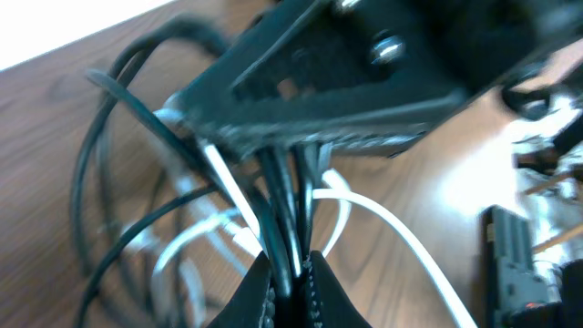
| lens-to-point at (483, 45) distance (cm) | 8 |
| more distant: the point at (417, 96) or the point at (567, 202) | point at (567, 202) |
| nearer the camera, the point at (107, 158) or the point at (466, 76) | point at (466, 76) |
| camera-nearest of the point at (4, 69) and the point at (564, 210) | point at (4, 69) |
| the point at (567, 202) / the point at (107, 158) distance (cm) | 251 |
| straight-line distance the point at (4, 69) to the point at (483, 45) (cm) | 59 |
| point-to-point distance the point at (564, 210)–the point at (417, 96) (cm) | 247 |
